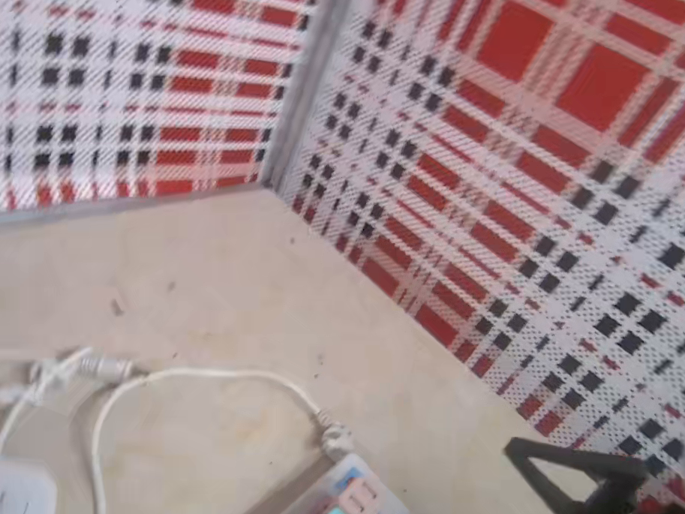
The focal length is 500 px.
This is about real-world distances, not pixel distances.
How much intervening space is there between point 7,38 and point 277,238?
0.40 m

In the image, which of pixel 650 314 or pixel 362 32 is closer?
pixel 650 314

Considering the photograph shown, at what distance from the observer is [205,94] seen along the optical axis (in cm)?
71.8

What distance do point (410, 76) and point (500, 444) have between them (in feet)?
1.55

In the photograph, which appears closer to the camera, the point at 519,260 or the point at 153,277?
the point at 153,277

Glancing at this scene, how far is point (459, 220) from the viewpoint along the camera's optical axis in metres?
0.75

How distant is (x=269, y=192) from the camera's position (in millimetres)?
848

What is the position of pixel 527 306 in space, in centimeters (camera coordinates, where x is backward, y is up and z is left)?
(-72.1, -6.5, -24.2)

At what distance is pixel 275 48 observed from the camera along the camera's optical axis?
76.8 centimetres

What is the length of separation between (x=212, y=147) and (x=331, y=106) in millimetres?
200

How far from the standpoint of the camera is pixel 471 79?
2.334 feet

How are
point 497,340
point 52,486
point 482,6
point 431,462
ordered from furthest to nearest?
point 497,340, point 482,6, point 431,462, point 52,486

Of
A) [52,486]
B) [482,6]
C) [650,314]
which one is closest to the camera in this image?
[52,486]

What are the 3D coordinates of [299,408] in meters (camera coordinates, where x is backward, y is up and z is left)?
(-0.514, -0.147, 0.046)

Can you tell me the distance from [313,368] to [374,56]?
17.65 inches

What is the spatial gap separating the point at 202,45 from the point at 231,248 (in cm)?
25.1

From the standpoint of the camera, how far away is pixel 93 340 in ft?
1.51

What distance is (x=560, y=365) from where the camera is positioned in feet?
2.33

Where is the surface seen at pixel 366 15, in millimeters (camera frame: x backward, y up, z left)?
(-776, 325, -28)

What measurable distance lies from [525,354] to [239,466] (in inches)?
17.96

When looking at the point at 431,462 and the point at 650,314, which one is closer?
the point at 431,462

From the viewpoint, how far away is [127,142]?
0.67 meters

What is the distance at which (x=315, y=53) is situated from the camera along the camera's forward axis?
81.1cm
